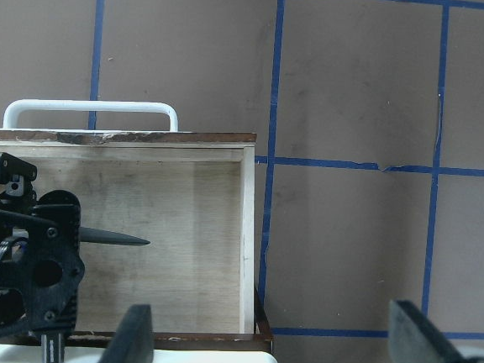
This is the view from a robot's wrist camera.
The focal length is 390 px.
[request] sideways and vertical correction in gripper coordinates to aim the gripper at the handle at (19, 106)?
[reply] You'd move 22.4 cm left and 9.5 cm up.
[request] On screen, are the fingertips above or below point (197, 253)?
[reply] The fingertips appear below point (197, 253) in the camera image.
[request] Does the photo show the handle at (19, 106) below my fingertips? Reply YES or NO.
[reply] NO.
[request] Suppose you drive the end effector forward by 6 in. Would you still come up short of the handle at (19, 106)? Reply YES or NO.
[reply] YES.
